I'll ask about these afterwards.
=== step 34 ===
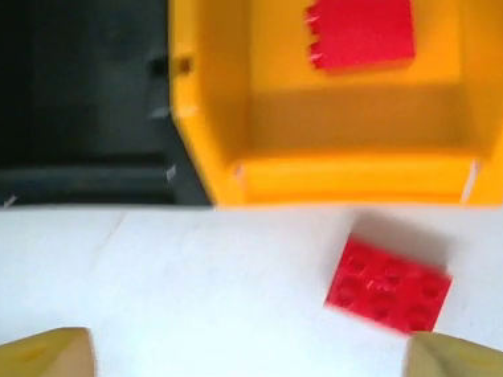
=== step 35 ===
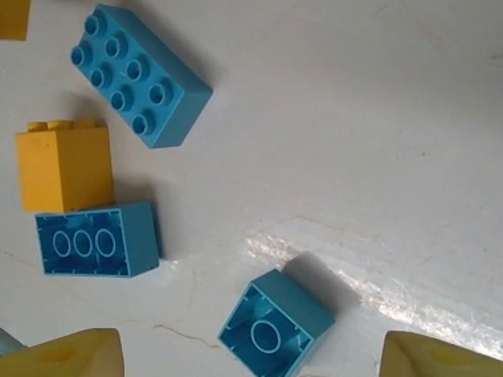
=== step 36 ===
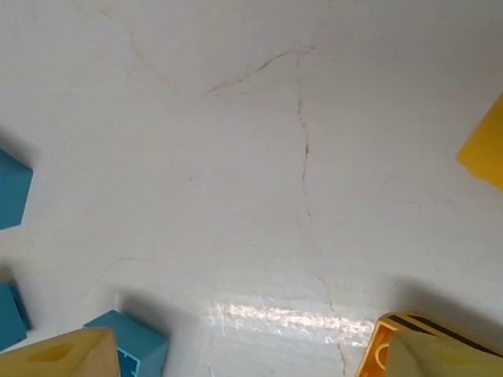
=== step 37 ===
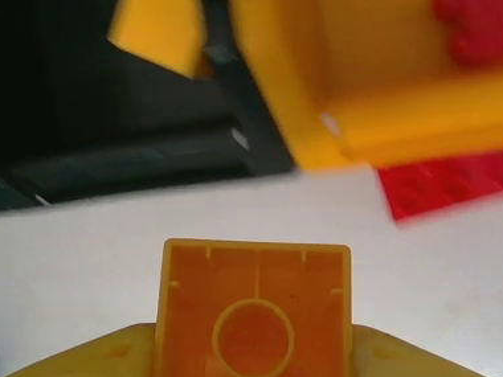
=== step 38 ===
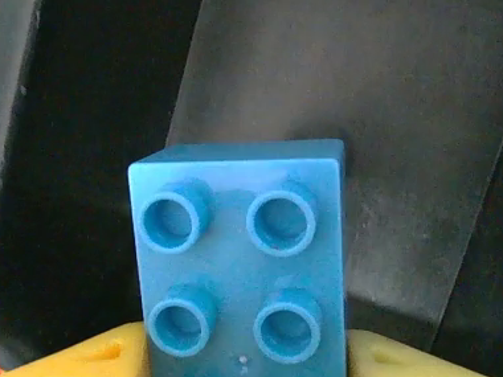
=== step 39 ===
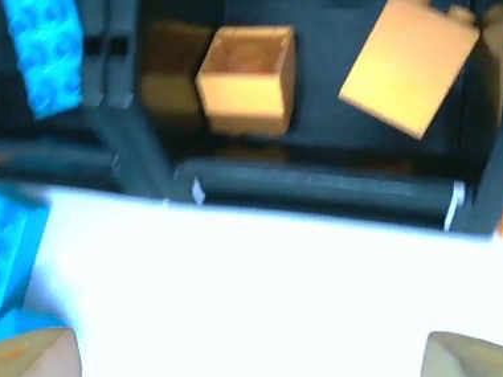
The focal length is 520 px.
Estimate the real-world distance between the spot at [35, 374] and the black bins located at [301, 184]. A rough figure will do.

12 centimetres

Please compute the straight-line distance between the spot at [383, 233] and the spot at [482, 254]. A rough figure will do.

4 centimetres

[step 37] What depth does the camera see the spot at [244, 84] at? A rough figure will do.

14 centimetres

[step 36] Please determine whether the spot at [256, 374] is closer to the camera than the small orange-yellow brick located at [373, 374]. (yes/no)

no

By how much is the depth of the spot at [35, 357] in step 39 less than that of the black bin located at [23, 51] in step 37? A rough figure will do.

14 centimetres

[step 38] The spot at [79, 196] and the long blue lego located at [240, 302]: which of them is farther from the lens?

the spot at [79, 196]

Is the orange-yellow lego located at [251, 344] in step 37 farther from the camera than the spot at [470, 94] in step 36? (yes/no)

no

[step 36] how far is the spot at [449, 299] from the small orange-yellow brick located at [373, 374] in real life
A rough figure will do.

3 centimetres

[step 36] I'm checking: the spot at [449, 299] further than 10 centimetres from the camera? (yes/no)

yes

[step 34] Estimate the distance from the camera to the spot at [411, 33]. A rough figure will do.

21 centimetres

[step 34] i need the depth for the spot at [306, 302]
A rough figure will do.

26 centimetres

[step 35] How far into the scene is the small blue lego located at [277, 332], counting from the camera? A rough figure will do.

19 centimetres

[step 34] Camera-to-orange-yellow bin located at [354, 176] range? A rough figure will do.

21 centimetres

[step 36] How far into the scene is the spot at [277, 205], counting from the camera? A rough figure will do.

19 centimetres

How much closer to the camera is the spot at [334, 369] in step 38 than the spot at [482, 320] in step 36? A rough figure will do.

9 centimetres

